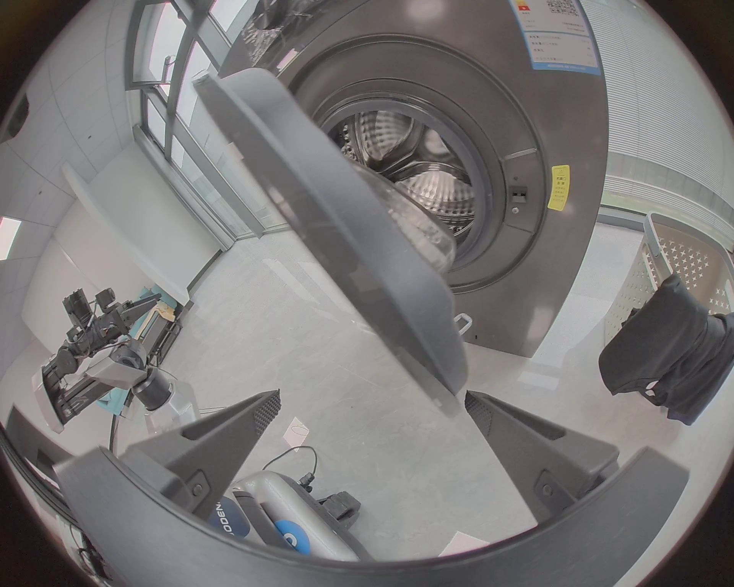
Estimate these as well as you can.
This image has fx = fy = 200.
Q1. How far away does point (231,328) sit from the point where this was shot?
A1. 1242 millimeters.

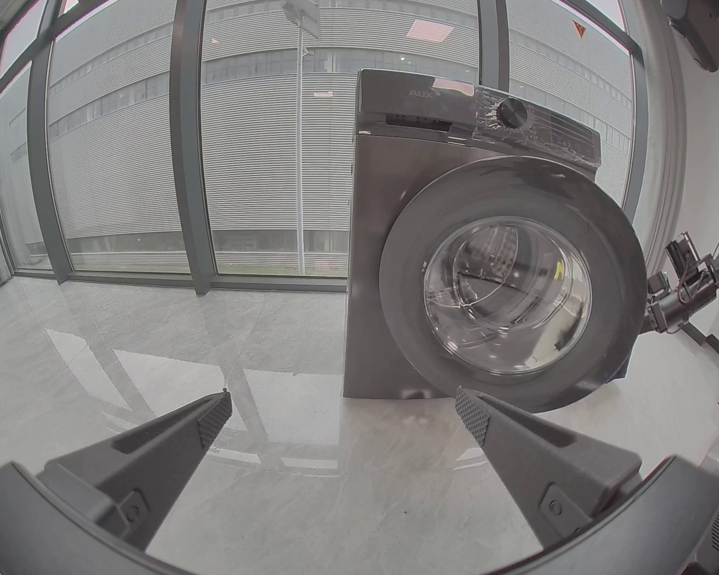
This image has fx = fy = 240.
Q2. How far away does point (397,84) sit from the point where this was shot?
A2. 332 millimeters.

